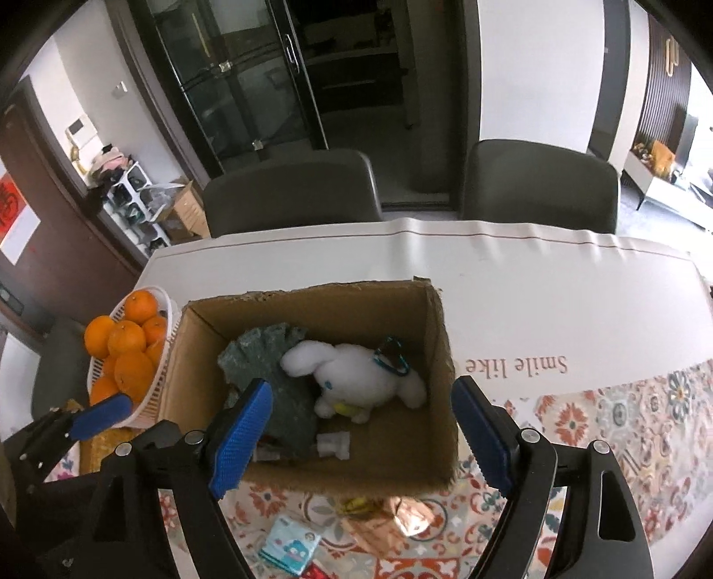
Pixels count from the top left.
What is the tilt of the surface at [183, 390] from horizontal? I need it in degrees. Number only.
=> 89
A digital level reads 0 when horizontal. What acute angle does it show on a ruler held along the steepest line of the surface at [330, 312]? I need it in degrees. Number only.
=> 86
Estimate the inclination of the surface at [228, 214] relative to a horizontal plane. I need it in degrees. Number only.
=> 69
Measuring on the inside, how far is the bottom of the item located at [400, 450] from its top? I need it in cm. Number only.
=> 13.8
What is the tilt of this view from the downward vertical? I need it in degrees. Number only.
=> 36
